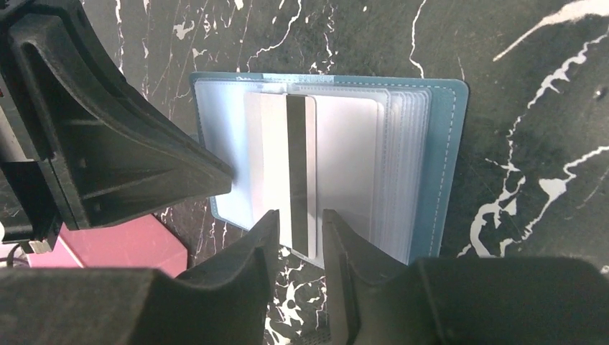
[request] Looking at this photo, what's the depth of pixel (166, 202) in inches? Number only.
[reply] 7.1
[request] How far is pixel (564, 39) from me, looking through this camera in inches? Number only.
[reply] 3.9
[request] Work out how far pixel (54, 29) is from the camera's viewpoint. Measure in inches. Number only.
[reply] 4.4
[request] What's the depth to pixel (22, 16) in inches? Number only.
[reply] 4.5
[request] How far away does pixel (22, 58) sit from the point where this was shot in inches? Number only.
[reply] 4.2
